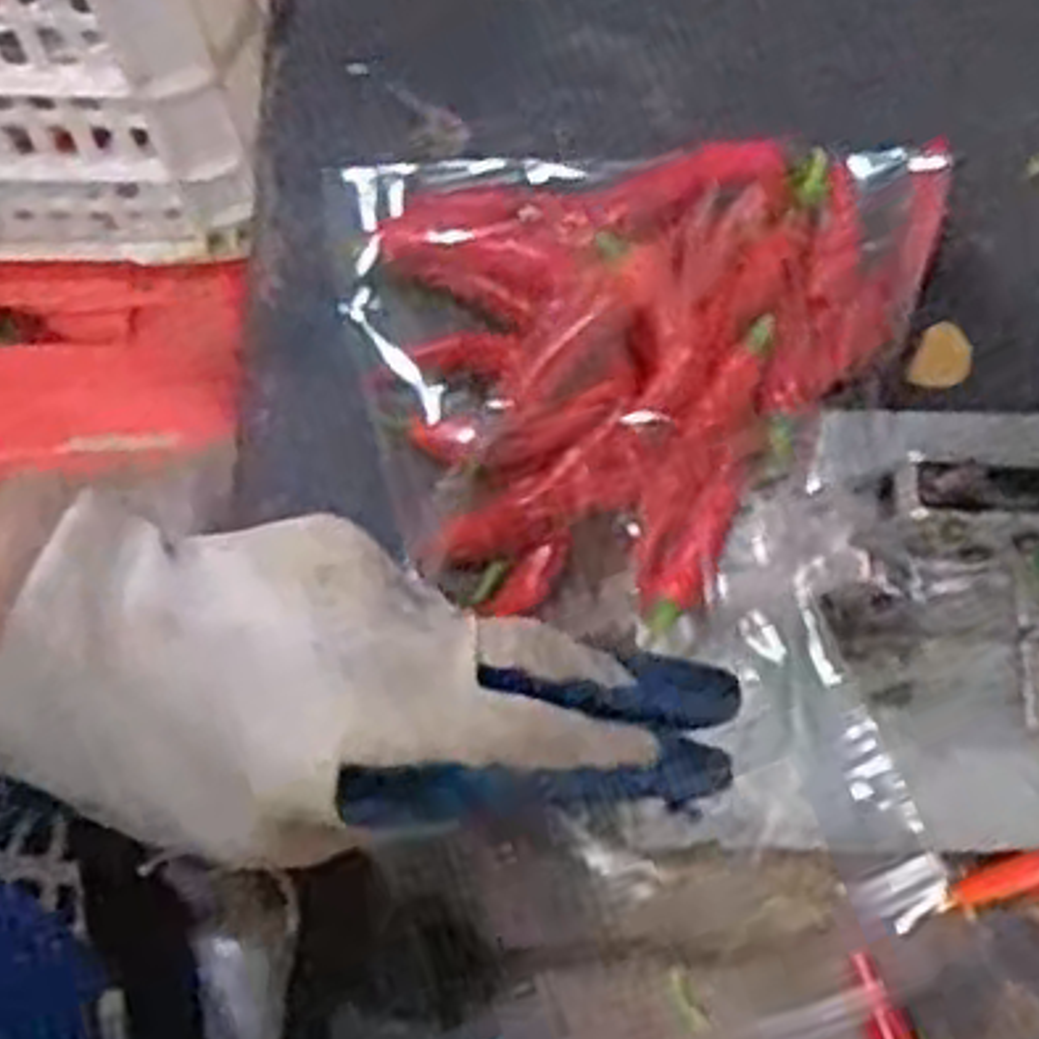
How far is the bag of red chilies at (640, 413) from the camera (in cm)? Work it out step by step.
Opposite edges: (328, 219), (945, 219)
Physical size ~ 21.5 cm
Apparent size = 945 - 328 = 617 px
Focal length ~ 1560 px
Depth = focal length * physical size / apparent size = 1560 * 21.5 / 617 = 54.4 cm
